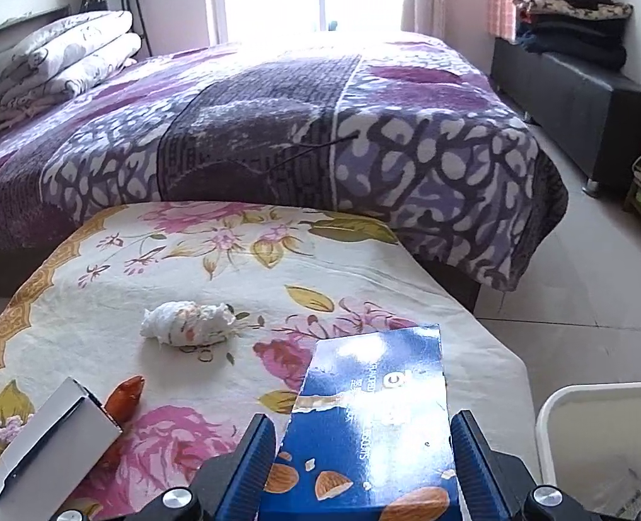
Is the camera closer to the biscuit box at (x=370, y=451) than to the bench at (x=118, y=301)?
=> yes
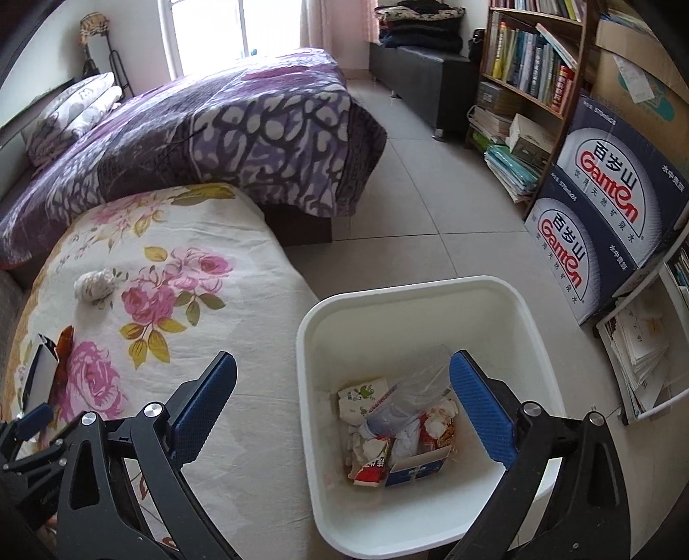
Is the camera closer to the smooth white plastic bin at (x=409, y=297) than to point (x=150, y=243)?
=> yes
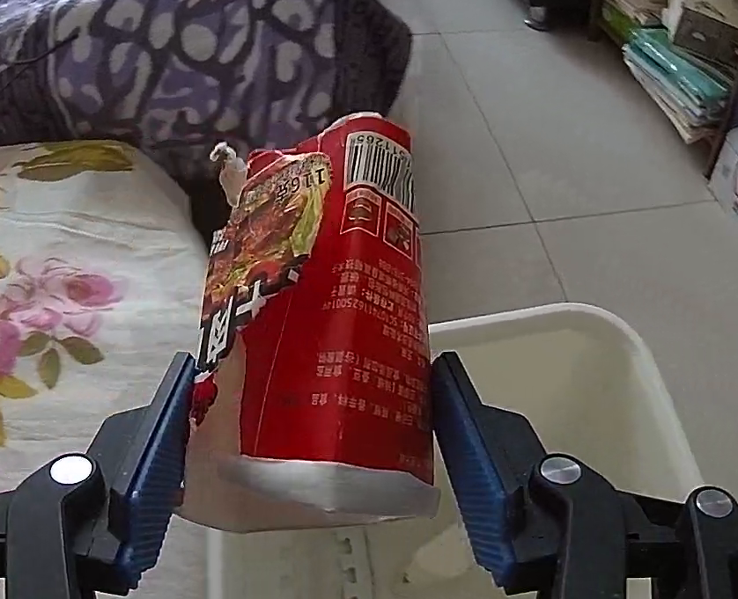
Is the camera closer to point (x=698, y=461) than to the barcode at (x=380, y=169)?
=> no
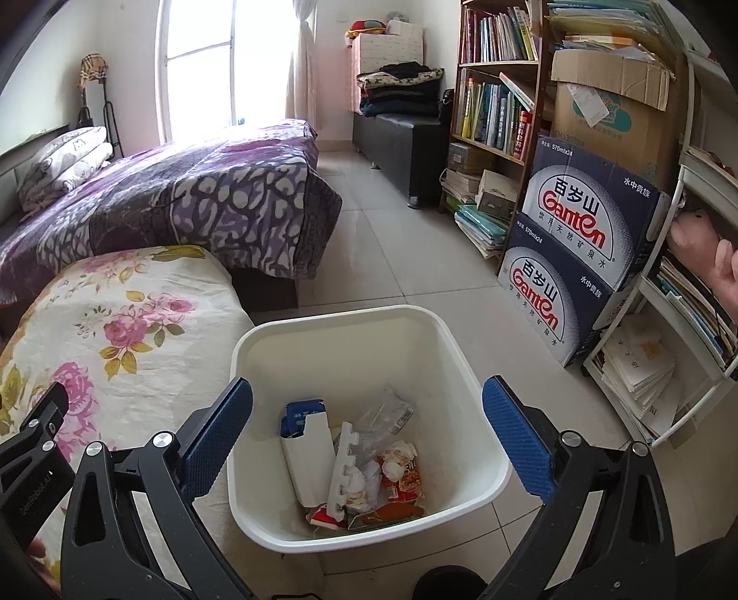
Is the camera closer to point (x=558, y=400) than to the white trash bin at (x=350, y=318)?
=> no
